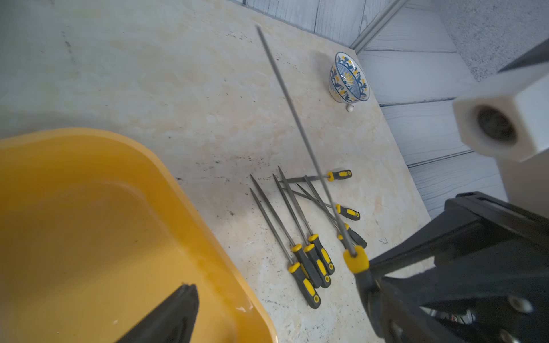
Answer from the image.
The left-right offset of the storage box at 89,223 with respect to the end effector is 164 millimeters to the left.
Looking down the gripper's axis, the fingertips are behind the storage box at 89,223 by 69 millimeters.
